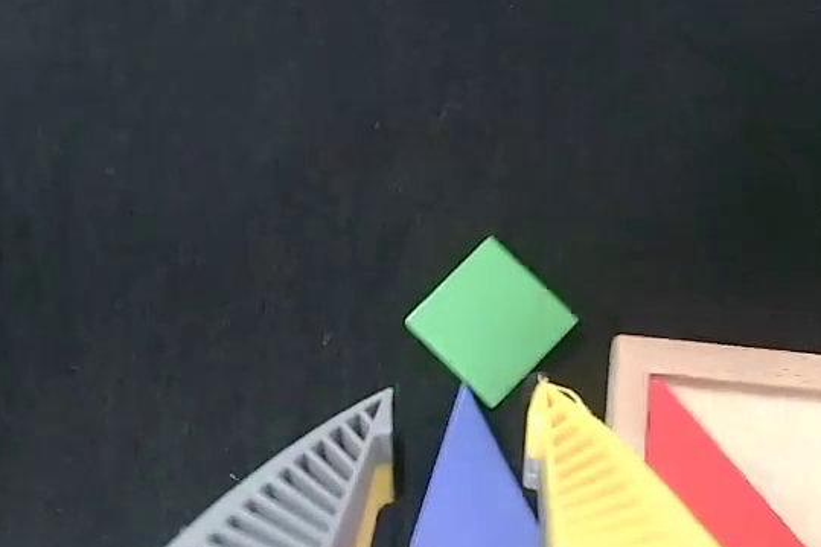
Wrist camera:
[request] If the robot picked up the green square and carried it over to the purple triangle, would it move up or down in the image?
[reply] down
[request] Is the 0.6 in finger gap wide enough to fit the green square? Answer yes or no.
[reply] No
